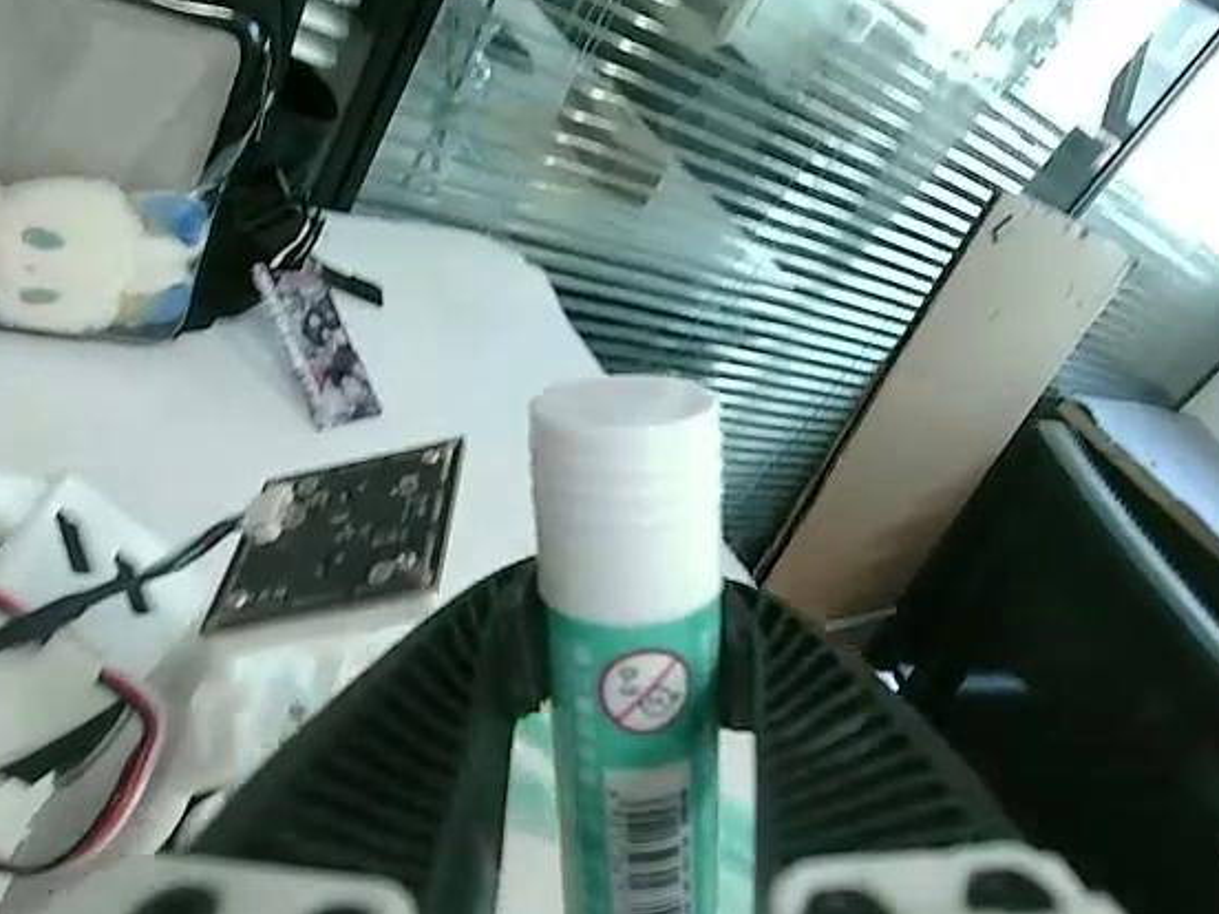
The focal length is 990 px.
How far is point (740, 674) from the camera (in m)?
0.118
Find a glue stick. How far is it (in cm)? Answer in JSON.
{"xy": [628, 447], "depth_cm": 11.0}
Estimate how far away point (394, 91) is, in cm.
79.2
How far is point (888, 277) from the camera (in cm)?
134.8
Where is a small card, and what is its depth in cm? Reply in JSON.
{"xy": [332, 376], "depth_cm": 58.9}
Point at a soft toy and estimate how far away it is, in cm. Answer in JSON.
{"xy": [58, 252], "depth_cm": 49.5}
